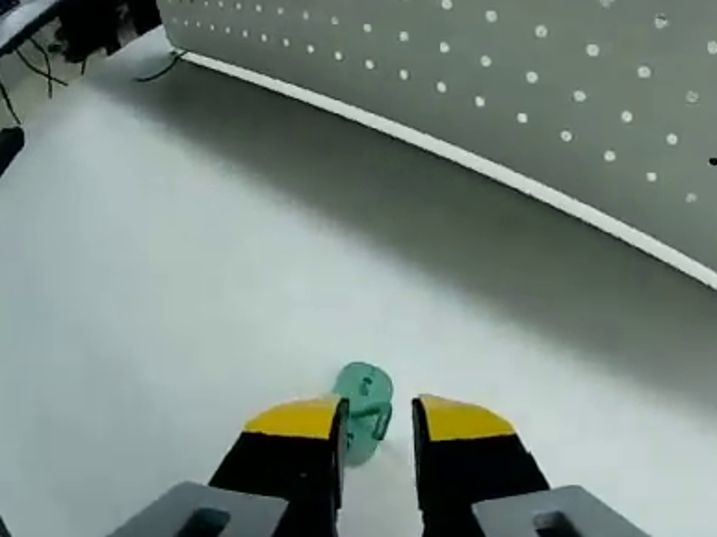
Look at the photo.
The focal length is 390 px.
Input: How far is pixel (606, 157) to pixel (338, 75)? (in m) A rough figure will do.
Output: 0.18
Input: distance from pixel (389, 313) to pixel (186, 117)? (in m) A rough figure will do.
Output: 0.24
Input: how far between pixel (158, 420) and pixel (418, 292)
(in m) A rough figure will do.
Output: 0.14
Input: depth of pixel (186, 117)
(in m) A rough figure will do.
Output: 0.30
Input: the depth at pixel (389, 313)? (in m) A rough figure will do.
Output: 0.19
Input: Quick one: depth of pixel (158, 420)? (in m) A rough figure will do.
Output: 0.16
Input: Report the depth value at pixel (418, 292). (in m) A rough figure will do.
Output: 0.19
